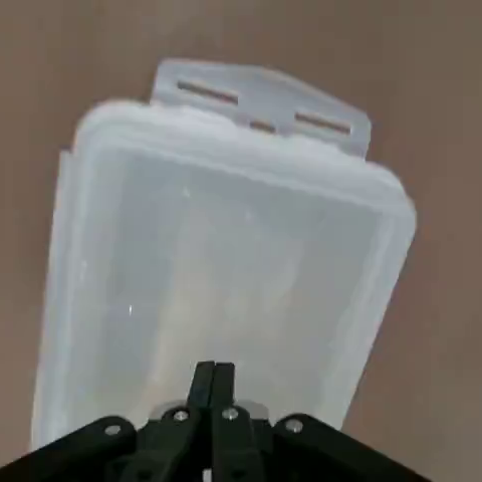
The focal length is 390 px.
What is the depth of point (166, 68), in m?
0.259
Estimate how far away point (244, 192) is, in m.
0.273
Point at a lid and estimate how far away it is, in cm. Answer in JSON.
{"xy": [214, 238], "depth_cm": 28.4}
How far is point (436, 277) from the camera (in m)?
0.313
